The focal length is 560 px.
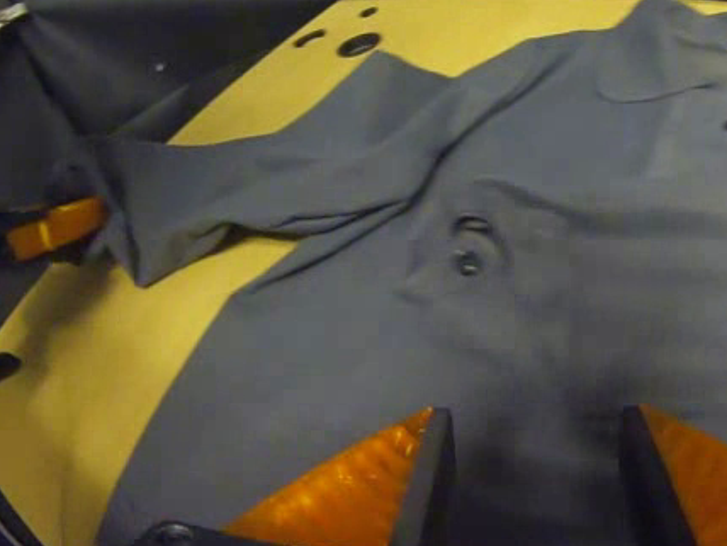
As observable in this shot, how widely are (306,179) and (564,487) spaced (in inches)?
11.40

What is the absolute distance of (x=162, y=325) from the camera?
0.384 m

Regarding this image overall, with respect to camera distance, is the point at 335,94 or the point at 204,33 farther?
the point at 204,33

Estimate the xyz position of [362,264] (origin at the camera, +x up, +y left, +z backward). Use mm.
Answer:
(6, 1, -341)

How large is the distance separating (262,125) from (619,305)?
0.384 m

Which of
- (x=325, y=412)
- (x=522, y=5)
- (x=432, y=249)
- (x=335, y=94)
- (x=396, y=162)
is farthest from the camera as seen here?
(x=522, y=5)

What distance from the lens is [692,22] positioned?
0.352 metres

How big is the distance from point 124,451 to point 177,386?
7.3cm

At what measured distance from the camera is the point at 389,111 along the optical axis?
0.402 metres

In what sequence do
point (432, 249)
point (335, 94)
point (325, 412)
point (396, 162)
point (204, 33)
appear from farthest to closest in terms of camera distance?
point (204, 33)
point (335, 94)
point (396, 162)
point (432, 249)
point (325, 412)

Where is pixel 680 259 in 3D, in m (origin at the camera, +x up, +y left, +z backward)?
(0.004, -0.162, -0.247)

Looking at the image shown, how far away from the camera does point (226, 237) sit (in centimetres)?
42.2

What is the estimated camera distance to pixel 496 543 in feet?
0.671

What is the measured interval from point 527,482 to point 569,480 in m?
0.018

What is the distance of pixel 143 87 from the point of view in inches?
27.67

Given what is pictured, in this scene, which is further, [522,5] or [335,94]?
[522,5]

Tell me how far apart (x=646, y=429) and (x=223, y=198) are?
14.30 inches

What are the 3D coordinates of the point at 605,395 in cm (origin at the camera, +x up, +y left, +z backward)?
(-6.6, -10.3, -22.1)

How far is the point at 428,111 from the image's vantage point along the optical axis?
38.2 centimetres

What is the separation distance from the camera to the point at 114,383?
1.207 feet

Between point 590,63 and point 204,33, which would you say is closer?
point 590,63

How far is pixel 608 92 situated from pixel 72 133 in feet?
2.329

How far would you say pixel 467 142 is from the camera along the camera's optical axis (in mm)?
381
